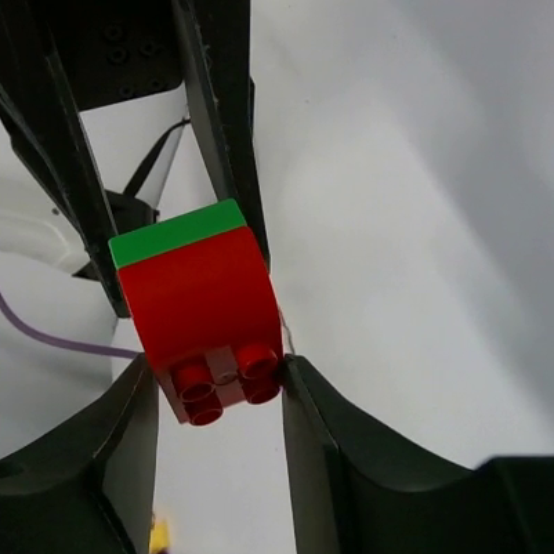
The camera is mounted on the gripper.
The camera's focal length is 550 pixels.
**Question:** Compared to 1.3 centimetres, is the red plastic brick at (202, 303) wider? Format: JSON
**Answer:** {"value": true}

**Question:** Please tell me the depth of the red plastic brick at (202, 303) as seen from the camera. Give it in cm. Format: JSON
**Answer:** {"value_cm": 11.8}

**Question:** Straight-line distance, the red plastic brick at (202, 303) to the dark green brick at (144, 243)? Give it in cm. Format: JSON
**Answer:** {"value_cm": 2.0}

